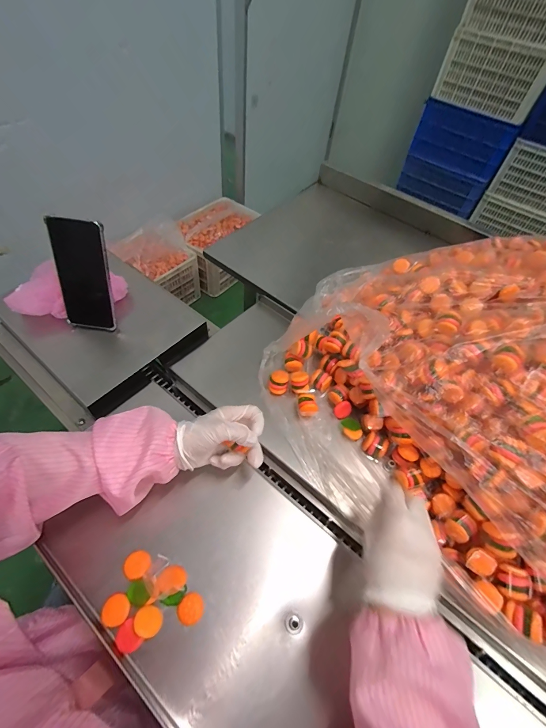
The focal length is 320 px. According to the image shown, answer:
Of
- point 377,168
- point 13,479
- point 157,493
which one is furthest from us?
point 377,168

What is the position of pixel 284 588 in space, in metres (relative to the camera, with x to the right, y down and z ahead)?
(0.014, 0.277, 0.397)

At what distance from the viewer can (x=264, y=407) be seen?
48.9cm

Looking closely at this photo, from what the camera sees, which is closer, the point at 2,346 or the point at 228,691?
the point at 228,691

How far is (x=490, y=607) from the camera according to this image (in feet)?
1.098

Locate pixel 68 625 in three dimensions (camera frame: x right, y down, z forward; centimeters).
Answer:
(-26.6, 34.0, 41.8)

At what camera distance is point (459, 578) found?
0.357 meters

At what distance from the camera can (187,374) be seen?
0.554m

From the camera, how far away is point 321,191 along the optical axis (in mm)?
869

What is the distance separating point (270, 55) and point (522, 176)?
1.372m

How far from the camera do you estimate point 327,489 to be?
436 millimetres

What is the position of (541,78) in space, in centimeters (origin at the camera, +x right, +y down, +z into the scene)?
(114.6, -121.9, 137.2)

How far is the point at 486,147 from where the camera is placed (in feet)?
5.338

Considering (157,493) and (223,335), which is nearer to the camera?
(157,493)

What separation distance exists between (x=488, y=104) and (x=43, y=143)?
6.210 feet

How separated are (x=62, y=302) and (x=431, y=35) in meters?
2.294

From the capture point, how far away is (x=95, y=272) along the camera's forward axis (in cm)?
48.7

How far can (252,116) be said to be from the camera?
5.664ft

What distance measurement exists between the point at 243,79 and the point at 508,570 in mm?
2007

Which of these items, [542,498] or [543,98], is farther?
[543,98]

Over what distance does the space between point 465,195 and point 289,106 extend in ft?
3.642

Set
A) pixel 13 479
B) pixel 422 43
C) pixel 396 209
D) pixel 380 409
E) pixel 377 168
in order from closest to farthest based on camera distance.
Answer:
pixel 13 479, pixel 380 409, pixel 396 209, pixel 422 43, pixel 377 168

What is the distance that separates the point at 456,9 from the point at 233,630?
2.553 m
